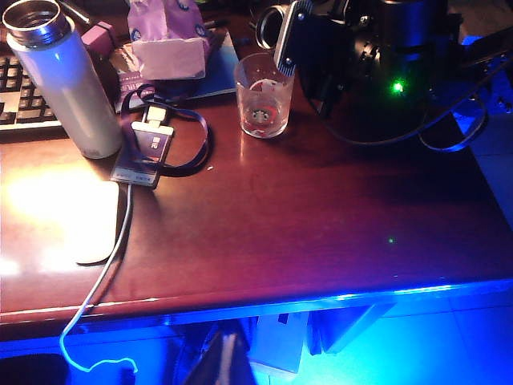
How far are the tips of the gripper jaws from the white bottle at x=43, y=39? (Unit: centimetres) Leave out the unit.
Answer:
38.3
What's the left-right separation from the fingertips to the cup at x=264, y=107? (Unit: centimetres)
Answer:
0.7 to the right
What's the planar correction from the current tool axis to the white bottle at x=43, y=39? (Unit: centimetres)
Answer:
20.9 to the left, 3.8 up
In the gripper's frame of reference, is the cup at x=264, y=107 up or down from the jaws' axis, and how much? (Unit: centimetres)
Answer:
5.5 down
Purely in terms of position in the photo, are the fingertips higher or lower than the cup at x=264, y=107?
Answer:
lower
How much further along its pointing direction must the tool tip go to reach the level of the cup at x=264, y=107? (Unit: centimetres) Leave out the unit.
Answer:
41.1
